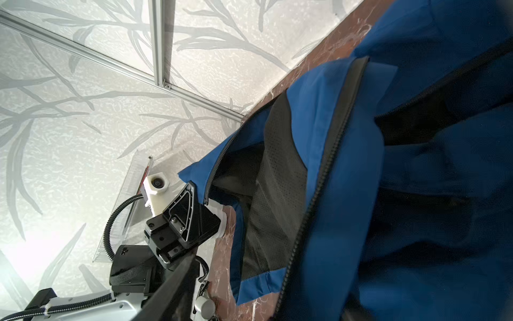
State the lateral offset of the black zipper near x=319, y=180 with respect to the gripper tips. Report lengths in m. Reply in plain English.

Maybe 0.036 metres right.

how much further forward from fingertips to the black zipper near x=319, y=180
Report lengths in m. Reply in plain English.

Roughly 0.015 metres.

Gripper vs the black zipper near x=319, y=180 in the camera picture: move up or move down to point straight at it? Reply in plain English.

Should be up.

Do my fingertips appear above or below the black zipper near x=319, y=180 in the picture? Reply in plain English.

In the picture, the fingertips are below the black zipper near x=319, y=180.

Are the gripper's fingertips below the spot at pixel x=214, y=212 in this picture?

Yes.

